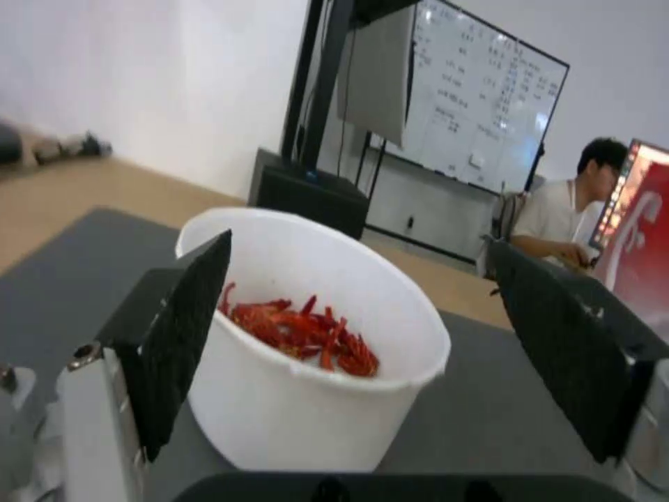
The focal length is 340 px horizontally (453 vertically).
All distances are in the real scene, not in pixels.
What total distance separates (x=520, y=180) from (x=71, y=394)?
3540mm

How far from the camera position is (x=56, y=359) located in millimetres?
256

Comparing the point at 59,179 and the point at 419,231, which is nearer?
the point at 59,179

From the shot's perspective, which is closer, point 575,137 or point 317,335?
point 317,335

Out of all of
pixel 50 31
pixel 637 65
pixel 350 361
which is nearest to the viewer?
pixel 350 361

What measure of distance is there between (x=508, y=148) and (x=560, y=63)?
2.143 feet

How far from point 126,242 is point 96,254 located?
4.3cm

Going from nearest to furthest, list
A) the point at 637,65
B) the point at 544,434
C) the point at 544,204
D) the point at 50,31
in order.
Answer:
the point at 544,434 → the point at 50,31 → the point at 544,204 → the point at 637,65

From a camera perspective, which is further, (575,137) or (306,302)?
(575,137)

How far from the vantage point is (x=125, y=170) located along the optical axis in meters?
0.604

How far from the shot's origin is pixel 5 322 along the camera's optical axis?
26.5 centimetres

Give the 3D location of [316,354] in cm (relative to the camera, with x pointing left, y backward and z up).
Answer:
(1.9, -35.2, -7.9)

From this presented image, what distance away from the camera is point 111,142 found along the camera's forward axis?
2.063 ft

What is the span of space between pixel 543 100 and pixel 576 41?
451mm

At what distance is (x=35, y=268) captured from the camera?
324 millimetres

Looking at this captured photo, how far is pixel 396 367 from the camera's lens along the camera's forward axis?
322 mm

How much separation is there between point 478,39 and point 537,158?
1.028 metres

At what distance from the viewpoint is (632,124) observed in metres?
3.172

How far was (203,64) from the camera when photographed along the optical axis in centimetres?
62.1

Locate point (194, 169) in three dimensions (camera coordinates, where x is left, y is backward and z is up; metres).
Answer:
(0.279, -0.671, 0.124)

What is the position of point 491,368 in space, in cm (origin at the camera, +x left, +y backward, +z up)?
(-23.1, -49.2, -12.7)

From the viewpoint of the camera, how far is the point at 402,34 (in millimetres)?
1525

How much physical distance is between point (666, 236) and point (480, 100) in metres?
2.632
